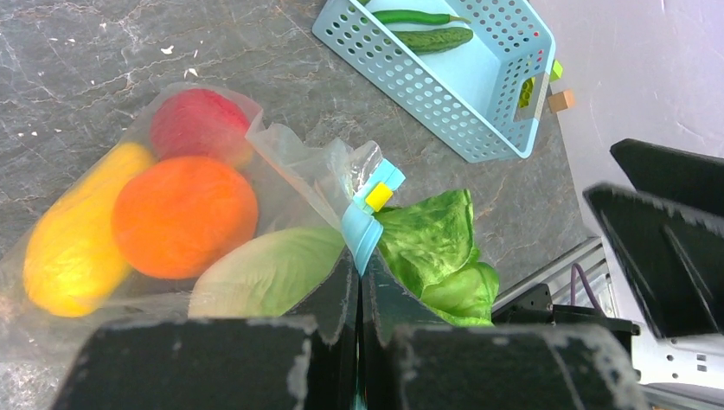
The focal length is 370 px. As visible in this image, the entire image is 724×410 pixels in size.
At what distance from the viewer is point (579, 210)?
26.05 inches

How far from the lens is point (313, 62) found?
0.398m

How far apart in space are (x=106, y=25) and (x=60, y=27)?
0.030 metres

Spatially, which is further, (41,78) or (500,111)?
(500,111)

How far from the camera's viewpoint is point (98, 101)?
29.0 cm

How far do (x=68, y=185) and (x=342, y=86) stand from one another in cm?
26.7

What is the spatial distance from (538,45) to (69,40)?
21.20 inches

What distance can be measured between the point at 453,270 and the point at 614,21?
63.5 centimetres

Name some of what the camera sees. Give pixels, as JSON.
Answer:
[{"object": "zip-top bag", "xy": [289, 163]}, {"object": "zipper", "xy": [368, 224]}]

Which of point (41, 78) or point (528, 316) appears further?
point (528, 316)

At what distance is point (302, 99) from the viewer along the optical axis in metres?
0.385

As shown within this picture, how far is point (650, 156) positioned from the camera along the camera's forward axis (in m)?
0.240

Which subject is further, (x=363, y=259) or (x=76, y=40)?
(x=76, y=40)

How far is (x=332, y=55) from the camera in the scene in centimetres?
41.1

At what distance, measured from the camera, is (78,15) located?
0.289 metres

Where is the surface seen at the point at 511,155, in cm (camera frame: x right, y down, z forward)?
(18.2, -6.1, 45.2)

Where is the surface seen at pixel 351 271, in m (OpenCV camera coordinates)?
(-0.003, 0.020, 0.114)

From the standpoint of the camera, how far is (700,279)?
167 mm
